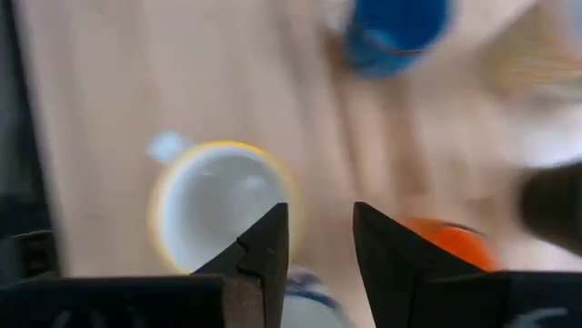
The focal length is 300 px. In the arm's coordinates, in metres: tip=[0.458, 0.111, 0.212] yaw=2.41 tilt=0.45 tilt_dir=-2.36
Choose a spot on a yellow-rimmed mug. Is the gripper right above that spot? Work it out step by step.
Yellow-rimmed mug: at (223, 182)
Going straight down, the gripper lands at: (301, 199)
Offset right in the picture ≈ -0.076 m
Offset up in the picture ≈ 0.018 m
Picture right, in the arm's axes = (cos(yaw), sin(yaw)) = (cos(2.41), sin(2.41)) = (-0.744, 0.668)
Picture up, in the arm's axes = (-sin(yaw), cos(yaw)) = (-0.668, -0.744)
Move = offset right × picture right + offset up × picture up = -0.076 × (-0.744, 0.668) + 0.018 × (-0.668, -0.744) = (0.045, -0.064) m
Goal = tip + move = (0.458, 0.111) + (0.045, -0.064) = (0.503, 0.047) m
Length of the move = √(0.045² + (-0.064)²) = 0.078 m
Lined up (within 0.02 m)? 0.078 ≥ 0.02, so no
